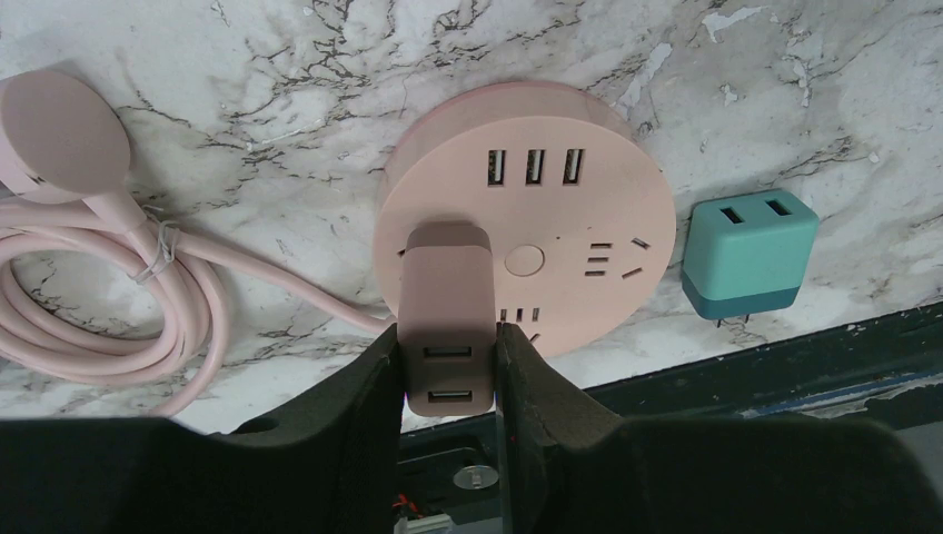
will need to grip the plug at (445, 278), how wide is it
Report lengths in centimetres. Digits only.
2.5

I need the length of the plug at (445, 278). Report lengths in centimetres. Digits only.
6.0

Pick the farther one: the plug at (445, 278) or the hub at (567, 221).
hub

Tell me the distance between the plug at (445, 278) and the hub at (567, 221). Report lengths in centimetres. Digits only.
5.2

